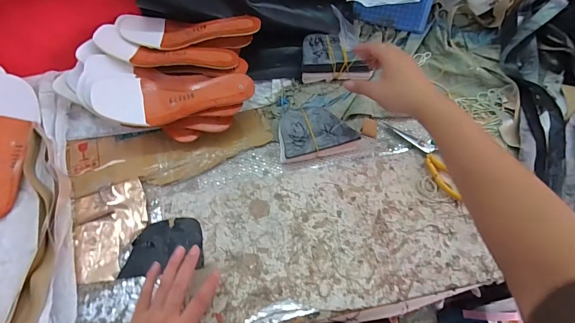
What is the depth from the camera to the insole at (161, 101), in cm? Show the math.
Opposite edges: (90, 99), (253, 94)
True size parallel to the image plane ≈ 25.3 cm
Size in pixels = √((253 − 90)² + (99 − 94)²) = 163 px
Focal length ≈ 340 px
Distance from the camera = focal length × true size ÷ size in pixels = 340 × 25.3 ÷ 163 = 52.8 cm
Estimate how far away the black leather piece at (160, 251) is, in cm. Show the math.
Opposite edges: (118, 274), (204, 262)
True size parallel to the image plane ≈ 12.5 cm
Size in pixels = √((204 − 118)² + (274 − 262)²) = 87 px
Distance from the camera = focal length × true size ÷ size in pixels = 340 × 12.5 ÷ 87 = 48.9 cm
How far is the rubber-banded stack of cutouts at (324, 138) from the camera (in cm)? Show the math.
Opposite edges: (279, 146), (360, 133)
True size parallel to the image plane ≈ 13.6 cm
Size in pixels = √((360 − 279)² + (146 − 133)²) = 82 px
Distance from the camera = focal length × true size ÷ size in pixels = 340 × 13.6 ÷ 82 = 56.4 cm
